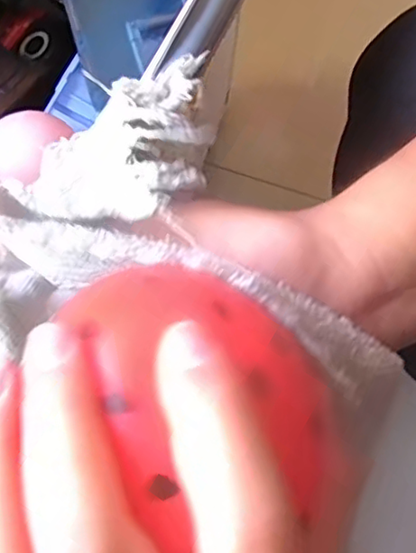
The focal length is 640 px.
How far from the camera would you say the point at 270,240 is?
23.3 centimetres

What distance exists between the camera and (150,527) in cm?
16.5

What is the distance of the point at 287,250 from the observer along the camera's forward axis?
23.3 cm

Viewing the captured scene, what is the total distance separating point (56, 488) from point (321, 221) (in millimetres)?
137

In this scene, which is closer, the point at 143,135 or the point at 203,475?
the point at 203,475

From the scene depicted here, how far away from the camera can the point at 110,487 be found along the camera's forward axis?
0.159m

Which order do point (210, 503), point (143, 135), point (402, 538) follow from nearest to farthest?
1. point (210, 503)
2. point (143, 135)
3. point (402, 538)

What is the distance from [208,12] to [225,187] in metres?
0.562

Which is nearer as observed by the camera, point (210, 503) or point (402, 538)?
point (210, 503)

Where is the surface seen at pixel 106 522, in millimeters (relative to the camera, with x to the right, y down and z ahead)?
(-23, 55, 154)

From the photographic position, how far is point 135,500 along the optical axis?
0.540 feet

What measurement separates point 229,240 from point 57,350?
8.1cm

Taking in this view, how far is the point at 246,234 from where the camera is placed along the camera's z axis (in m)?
0.232

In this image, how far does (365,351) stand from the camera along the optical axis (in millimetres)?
238

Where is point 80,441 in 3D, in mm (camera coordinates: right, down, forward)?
(-31, 39, 160)

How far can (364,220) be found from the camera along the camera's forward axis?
24.7 cm

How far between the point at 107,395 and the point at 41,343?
23 millimetres

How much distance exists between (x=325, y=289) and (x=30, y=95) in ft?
0.781

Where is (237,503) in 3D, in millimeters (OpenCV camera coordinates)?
(7, 49, 151)

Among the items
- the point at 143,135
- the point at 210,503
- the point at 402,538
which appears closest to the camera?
the point at 210,503

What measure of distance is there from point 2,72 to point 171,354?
285mm

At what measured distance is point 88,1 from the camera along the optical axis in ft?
1.159
